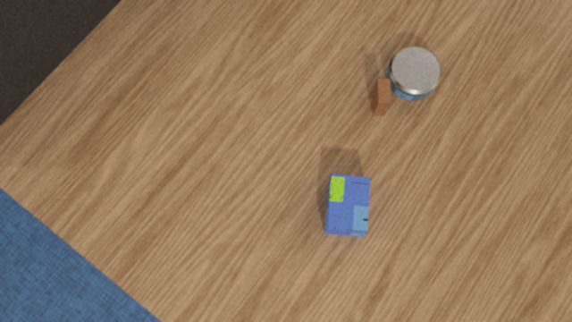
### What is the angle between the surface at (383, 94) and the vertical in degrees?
89

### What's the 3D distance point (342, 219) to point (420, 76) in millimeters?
269

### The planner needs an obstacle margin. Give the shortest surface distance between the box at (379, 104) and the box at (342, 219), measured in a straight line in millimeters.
117

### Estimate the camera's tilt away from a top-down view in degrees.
16

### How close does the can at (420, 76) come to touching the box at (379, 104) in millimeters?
12

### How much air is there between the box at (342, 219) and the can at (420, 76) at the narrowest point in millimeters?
160

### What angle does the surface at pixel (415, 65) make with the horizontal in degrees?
0

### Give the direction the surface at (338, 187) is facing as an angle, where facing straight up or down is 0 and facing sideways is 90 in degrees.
0

